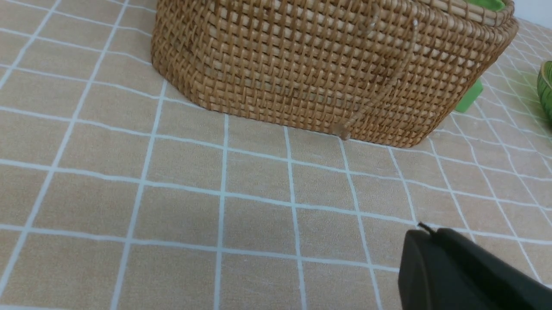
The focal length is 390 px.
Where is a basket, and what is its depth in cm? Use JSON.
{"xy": [328, 64], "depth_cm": 26.1}
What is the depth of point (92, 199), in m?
0.209
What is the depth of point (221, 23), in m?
0.241
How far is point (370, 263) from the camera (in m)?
0.245
